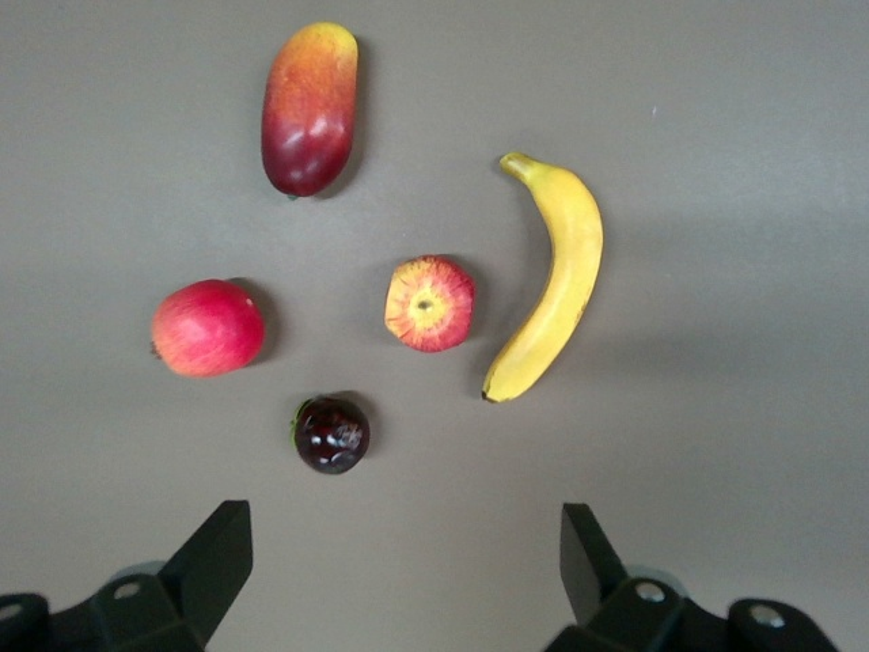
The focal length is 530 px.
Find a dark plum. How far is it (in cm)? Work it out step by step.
Pixel: (333, 435)
Edge pixels: (292, 436), (370, 436)
Apparent size = 370 − 292 = 78 px
Real size ≈ 6.0 cm
Depth = focal length × real size / apparent size = 530 × 6.0 / 78 = 40.8 cm
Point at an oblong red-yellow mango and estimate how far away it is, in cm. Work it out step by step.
Pixel: (310, 110)
Edge pixels: (264, 105), (356, 112)
Apparent size = √((356 − 264)² + (112 − 105)²) = 92 px
Real size ≈ 6.3 cm
Depth = focal length × real size / apparent size = 530 × 6.3 / 92 = 36.3 cm
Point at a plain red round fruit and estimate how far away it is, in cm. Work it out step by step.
Pixel: (208, 328)
Edge pixels: (153, 349), (258, 311)
Apparent size = √((258 − 153)² + (349 − 311)²) = 112 px
Real size ≈ 8.0 cm
Depth = focal length × real size / apparent size = 530 × 8.0 / 112 = 37.9 cm
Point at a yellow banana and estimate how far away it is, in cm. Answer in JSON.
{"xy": [550, 279], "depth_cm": 38.9}
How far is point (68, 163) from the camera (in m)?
0.43
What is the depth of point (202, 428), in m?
0.47
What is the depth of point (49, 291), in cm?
45.0
